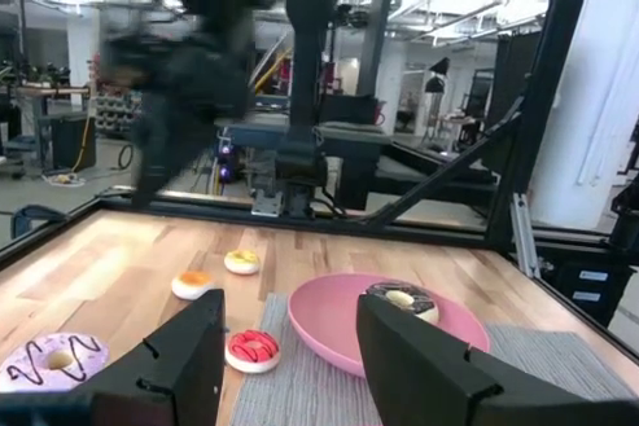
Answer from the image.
If this shot were printed on clear film and looked at from the back, would the chocolate donut at <401, 293> appear on the left or right of the small red sprinkled donut at <250, 350>?
Left.

Looking through the back of a transparency of this image, is the small red sprinkled donut at <250, 350> on the left or right of the chocolate donut at <401, 293>?
Right.

